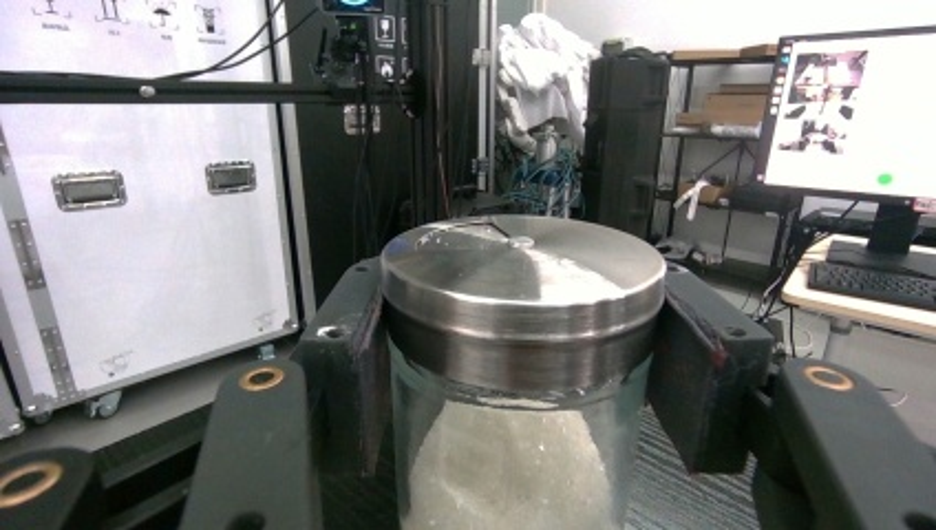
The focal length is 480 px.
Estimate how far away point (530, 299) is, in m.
0.071
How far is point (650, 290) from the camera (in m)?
0.078
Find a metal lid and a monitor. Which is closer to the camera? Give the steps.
Metal lid: at (522, 292), depth ≈ 7.3 cm
Monitor: at (846, 149), depth ≈ 107.0 cm
Comparison: 7.3 < 107.0
Closer to the camera: metal lid
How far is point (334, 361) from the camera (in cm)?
6.9
